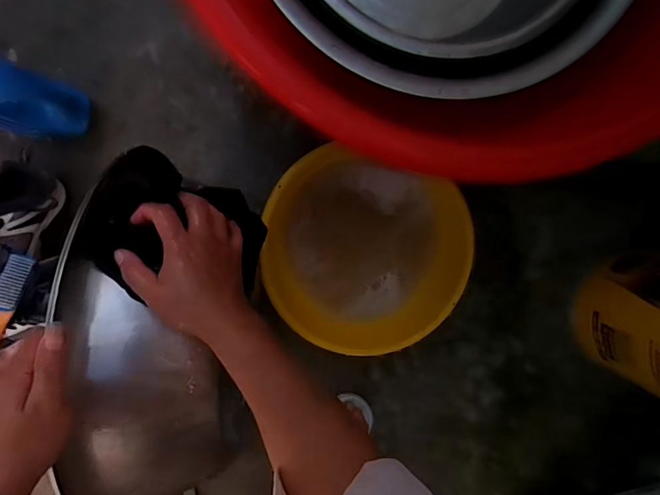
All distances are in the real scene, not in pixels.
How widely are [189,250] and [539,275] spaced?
0.76 m

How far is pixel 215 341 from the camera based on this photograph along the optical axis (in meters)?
0.36

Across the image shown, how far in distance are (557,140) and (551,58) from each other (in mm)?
117

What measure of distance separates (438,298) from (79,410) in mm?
576

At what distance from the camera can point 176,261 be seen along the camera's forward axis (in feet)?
1.19

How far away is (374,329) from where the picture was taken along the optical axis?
789 mm

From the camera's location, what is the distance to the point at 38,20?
70.6cm

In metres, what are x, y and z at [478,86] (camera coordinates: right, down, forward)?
(0.158, -0.171, 0.447)

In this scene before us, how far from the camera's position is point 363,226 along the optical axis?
31.27 inches

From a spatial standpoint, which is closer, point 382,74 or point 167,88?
point 382,74

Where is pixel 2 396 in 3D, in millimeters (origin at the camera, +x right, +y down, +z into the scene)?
(-234, 107, 301)

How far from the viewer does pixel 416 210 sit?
0.77 m

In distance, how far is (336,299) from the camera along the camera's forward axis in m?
0.80

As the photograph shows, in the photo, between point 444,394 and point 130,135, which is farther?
point 444,394

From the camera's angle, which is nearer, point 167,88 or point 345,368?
point 167,88

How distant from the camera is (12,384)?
0.30 meters

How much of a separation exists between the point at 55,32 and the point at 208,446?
0.71 meters

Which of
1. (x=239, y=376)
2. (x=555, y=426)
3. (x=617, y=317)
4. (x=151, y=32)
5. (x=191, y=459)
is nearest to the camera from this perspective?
(x=239, y=376)

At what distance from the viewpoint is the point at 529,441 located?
927 mm

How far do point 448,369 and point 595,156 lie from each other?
0.59m

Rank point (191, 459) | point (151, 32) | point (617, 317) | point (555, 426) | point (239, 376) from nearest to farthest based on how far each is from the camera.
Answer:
point (239, 376)
point (191, 459)
point (151, 32)
point (617, 317)
point (555, 426)

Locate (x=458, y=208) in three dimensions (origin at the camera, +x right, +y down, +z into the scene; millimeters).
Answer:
(228, -69, 744)

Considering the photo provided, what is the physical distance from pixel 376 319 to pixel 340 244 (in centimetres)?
15.6
